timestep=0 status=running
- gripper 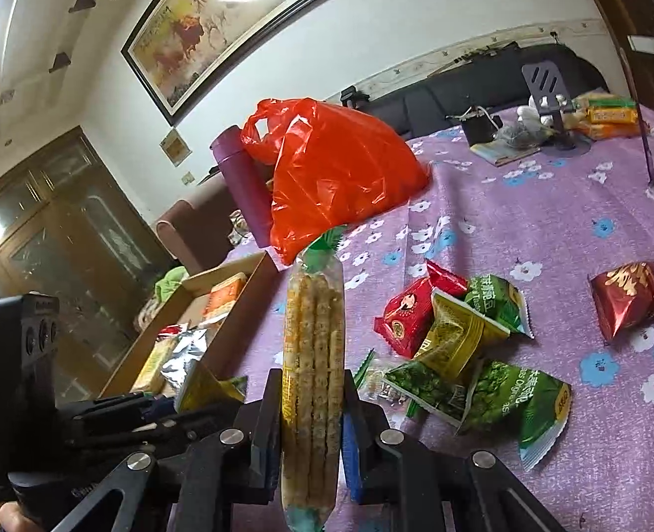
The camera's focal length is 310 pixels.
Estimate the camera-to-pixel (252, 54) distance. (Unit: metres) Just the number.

1.60

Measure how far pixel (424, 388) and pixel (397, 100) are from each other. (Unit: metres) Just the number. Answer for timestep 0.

1.58

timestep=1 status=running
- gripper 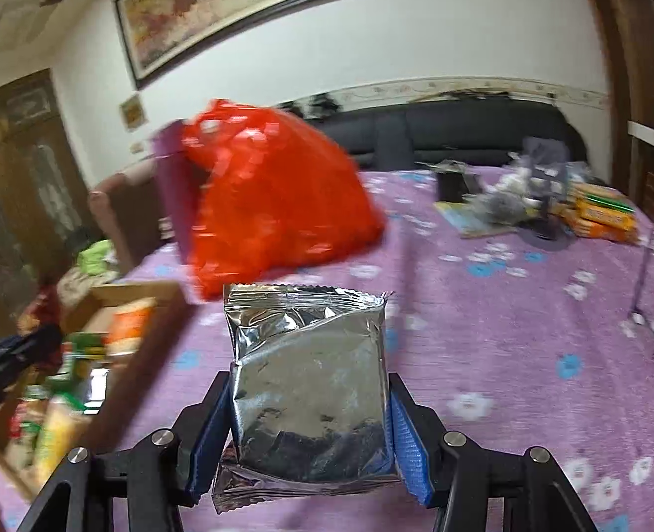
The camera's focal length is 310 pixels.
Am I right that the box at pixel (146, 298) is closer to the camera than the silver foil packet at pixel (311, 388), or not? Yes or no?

no

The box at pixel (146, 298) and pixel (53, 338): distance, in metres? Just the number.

0.22

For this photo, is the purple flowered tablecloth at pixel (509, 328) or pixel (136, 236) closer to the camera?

purple flowered tablecloth at pixel (509, 328)

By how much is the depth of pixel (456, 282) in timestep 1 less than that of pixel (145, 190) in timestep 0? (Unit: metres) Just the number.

2.56

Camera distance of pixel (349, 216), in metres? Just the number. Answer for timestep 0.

0.42

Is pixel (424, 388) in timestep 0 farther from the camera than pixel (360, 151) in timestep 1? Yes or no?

no

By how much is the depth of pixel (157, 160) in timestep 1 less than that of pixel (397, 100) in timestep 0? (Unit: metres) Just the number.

1.00

